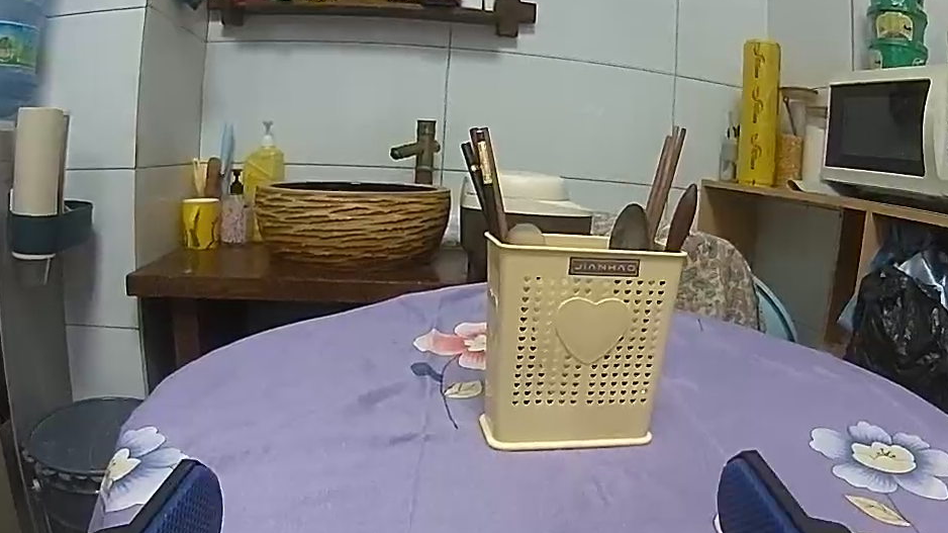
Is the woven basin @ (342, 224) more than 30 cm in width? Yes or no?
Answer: no
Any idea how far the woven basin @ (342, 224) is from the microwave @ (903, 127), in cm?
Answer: That's roughly 105.9 cm.
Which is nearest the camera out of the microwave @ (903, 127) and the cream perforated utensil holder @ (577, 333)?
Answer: Closer: the cream perforated utensil holder
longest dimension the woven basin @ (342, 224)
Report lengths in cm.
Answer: 34.7 cm end to end.
